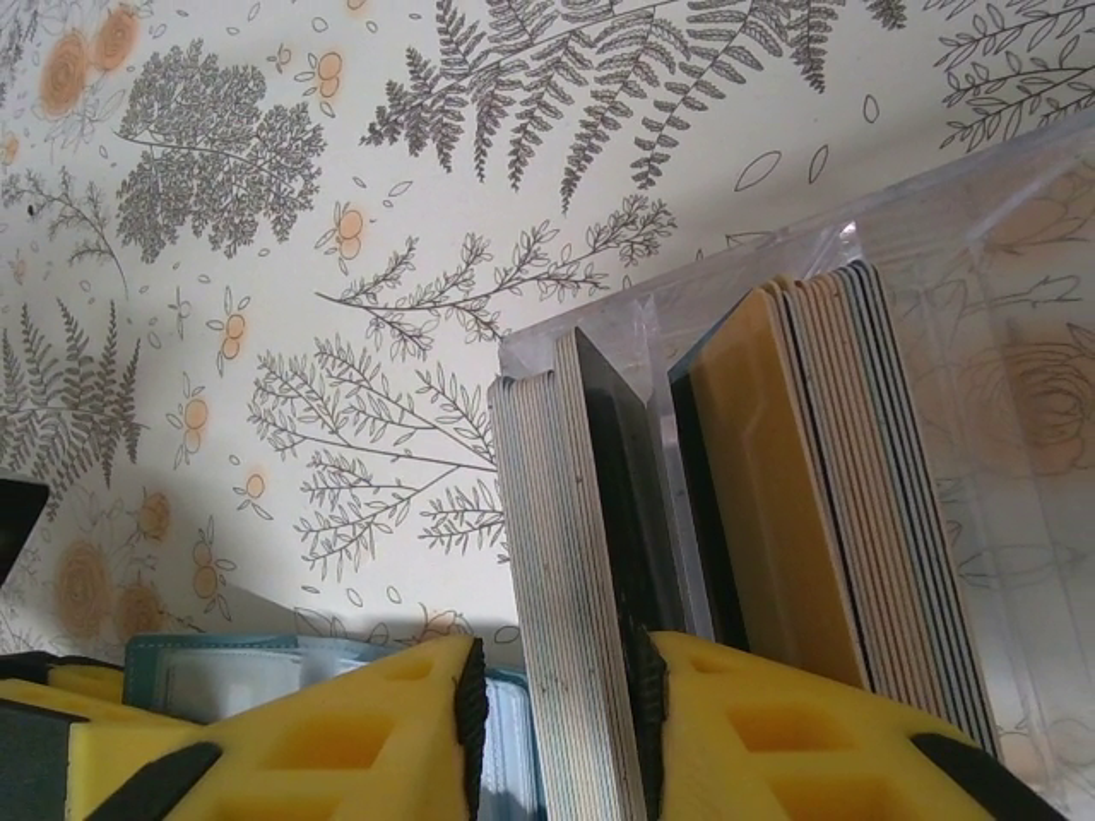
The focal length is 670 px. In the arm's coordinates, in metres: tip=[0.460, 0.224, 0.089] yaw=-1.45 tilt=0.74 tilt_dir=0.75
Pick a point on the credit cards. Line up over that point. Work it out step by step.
Credit cards: at (565, 582)
Going straight down, the gripper lands at: (578, 656)
Gap right in the image ≈ -0.003 m
Gap up in the image ≈ 0.011 m
Image right, in the arm's axes = (cos(yaw), sin(yaw)) = (cos(-1.45), sin(-1.45)) = (0.121, -0.993)
Image up, in the arm's axes = (-sin(yaw), cos(yaw)) = (0.993, 0.121)
Move = gap right × image right + gap up × image up = -0.003 × (0.121, -0.993) + 0.011 × (0.993, 0.121) = (0.011, 0.004) m
Goal = tip + move = (0.460, 0.224) + (0.011, 0.004) = (0.471, 0.228) m
Distance to move = √(0.011² + 0.004²) = 0.012 m
Lined up before the move (within 0.02 m)? 0.012 < 0.02, so yes
